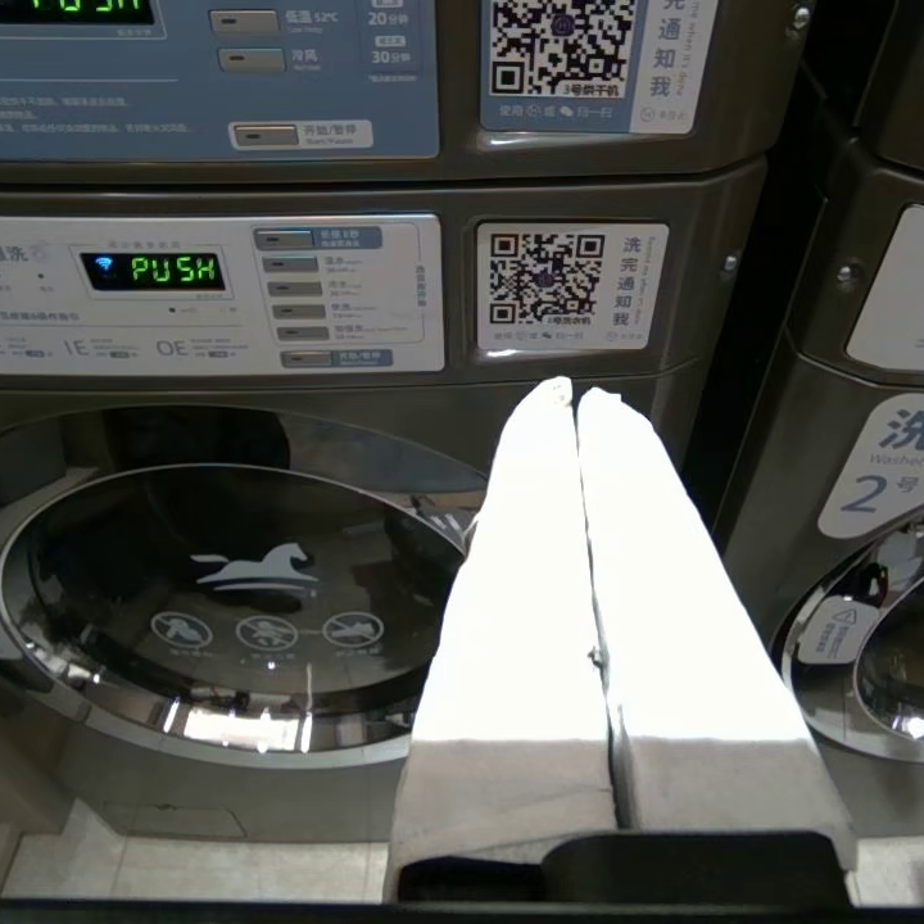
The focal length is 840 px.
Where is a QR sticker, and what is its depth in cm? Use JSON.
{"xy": [562, 40], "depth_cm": 36.6}
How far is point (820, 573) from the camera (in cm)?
67.9
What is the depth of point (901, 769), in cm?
96.5
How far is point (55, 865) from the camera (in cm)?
114.1
